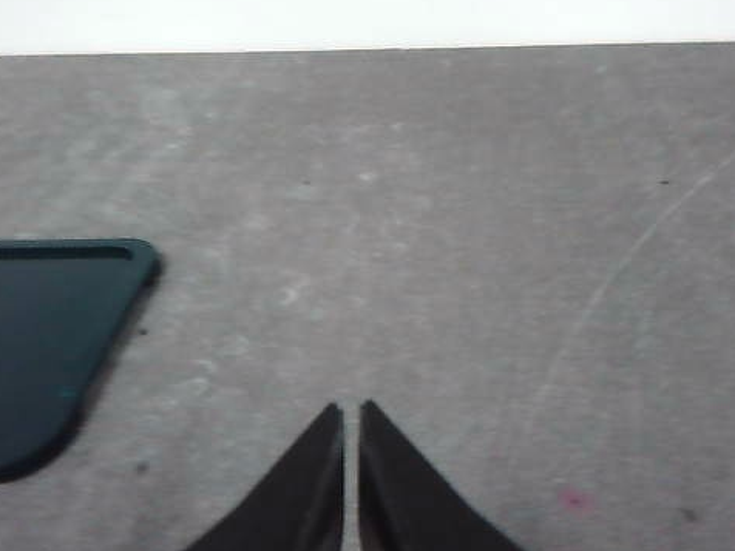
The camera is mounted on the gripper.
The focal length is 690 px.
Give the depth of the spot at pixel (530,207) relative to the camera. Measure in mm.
The camera is 416 mm from the spot at pixel (530,207).
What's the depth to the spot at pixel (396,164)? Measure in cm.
Roughly 46.9 cm.
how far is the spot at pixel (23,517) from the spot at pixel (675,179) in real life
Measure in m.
Somewhere around 0.394 m.
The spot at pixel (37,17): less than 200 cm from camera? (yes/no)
yes
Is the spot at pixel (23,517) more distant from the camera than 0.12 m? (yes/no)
yes
